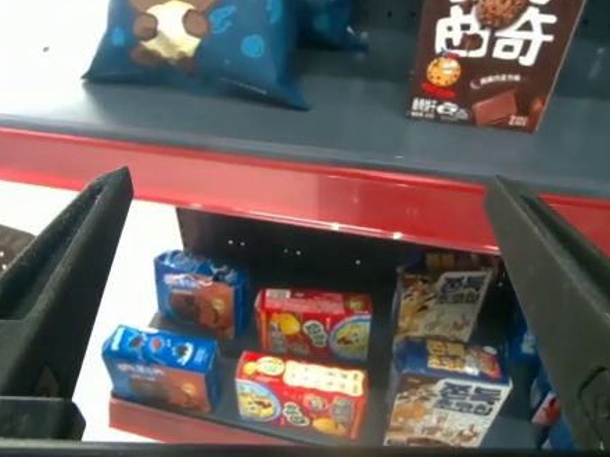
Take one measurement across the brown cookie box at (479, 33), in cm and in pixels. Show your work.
Physical size ≈ 9.1 cm
Opposite edges: (421, 24), (567, 48)
Apparent size = √((567 − 421)² + (48 − 24)²) = 148 px
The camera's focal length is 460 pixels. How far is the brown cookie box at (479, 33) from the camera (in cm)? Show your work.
Distance = focal length × physical size ÷ apparent size = 460 × 9.1 ÷ 148 = 28.3 cm
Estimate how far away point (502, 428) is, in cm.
57.7
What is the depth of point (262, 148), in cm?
31.2
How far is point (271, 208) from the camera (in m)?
0.32
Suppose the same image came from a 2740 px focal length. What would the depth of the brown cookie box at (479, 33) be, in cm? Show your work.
Distance = focal length × physical size ÷ apparent size = 2740 × 9.1 ÷ 148 = 168.5 cm
